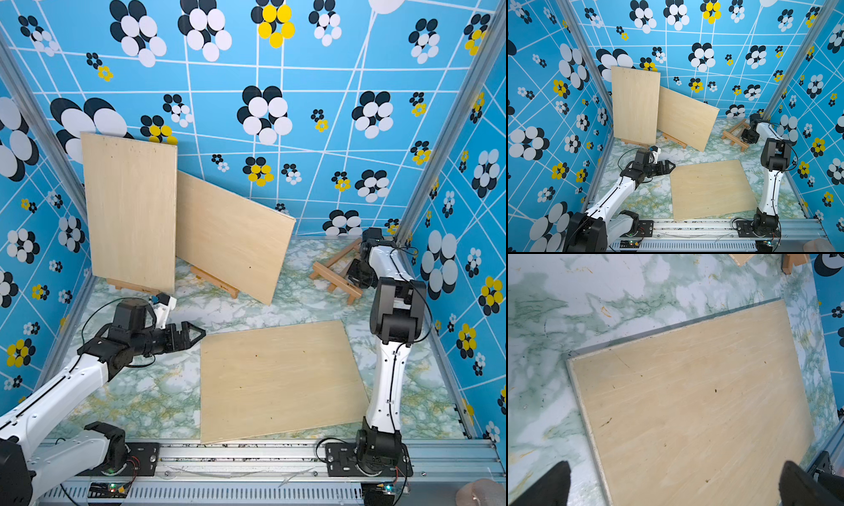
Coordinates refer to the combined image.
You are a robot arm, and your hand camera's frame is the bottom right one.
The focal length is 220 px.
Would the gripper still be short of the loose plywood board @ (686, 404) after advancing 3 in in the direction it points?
Yes
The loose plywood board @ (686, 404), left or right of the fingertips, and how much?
19 mm right
